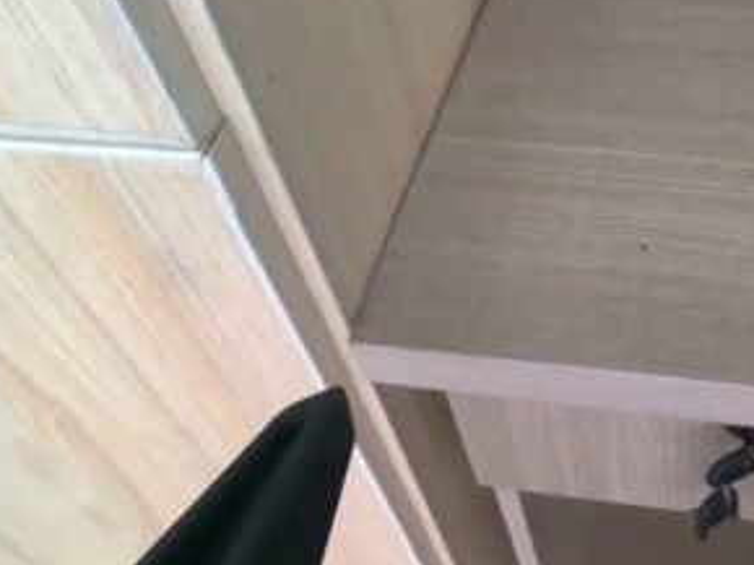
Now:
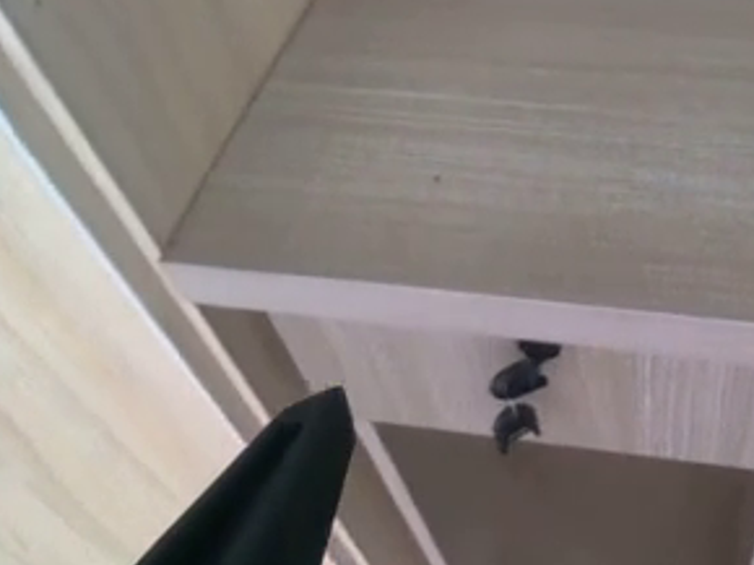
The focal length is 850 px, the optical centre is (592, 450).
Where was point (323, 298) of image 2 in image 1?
[531, 382]
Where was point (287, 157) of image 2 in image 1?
[471, 221]
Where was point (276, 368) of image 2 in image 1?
[439, 445]
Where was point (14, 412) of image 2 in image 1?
[144, 484]
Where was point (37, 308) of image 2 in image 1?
[204, 388]
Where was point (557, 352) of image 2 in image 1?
out of view
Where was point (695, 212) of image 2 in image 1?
out of view
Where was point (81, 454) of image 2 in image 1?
hidden
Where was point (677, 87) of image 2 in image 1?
out of view
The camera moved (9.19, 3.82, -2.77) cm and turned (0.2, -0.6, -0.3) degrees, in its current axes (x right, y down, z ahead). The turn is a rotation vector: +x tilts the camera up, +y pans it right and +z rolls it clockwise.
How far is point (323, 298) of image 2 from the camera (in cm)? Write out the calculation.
Match in image 1: (531, 382)
Lens distortion: small
Without the rotation = (531, 382) rotated by (-0.2, 0.6, 0.3) degrees = (540, 385)
Shift in x = 540 − 323 = 217 px
Pixels from centre = 540 − 592 = -52 px
Depth = (focal length × move right − pixels from centre × move ahead) ÷ shift = (850 × 9.19 − (-52) × (-2.77)) ÷ 217 = (7811.5 − 144.04) ÷ 217 = 7667.46 ÷ 217 = 35.3 cm
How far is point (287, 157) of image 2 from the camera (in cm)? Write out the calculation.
Match in image 1: (471, 221)
Lens distortion: small
Without the rotation = (471, 221) rotated by (-0.2, 0.6, 0.3) degrees = (481, 224)
Shift in x = 481 − 287 = 194 px
Pixels from centre = 481 − 592 = -111 px
Depth = (focal length × move right − pixels from centre × move ahead) ÷ shift = (850 × 9.19 − (-111) × (-2.77)) ÷ 194 = (7811.5 − 307.47) ÷ 194 = 7504.03 ÷ 194 = 38.7 cm
